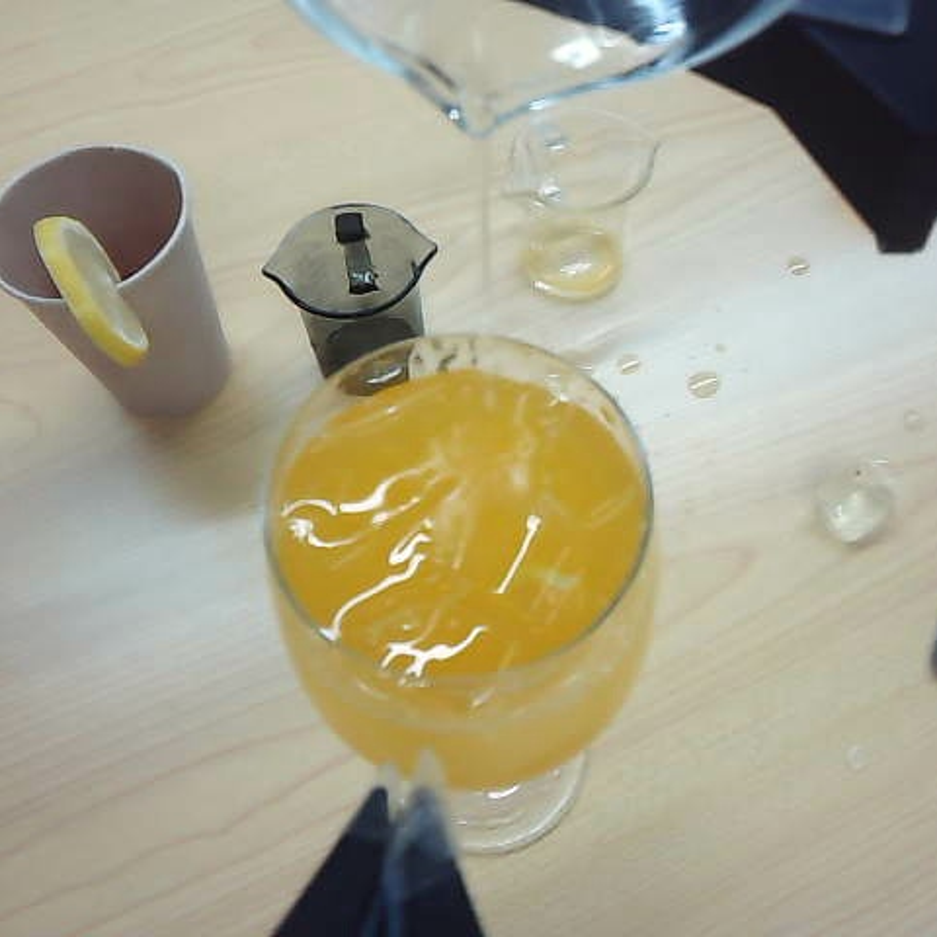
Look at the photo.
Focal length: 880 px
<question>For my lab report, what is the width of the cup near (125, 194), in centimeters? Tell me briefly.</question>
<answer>A grasp on the cup near (125, 194) requires a jaw opening of about 6 centimeters.</answer>
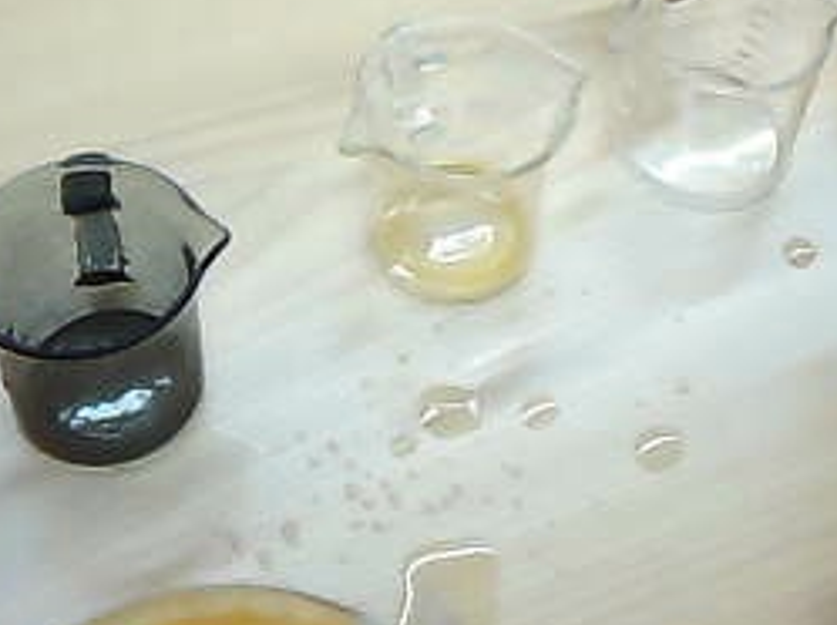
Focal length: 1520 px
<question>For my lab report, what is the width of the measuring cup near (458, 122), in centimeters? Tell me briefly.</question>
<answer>A grasp on the measuring cup near (458, 122) requires a jaw opening of about 6 centimeters.</answer>
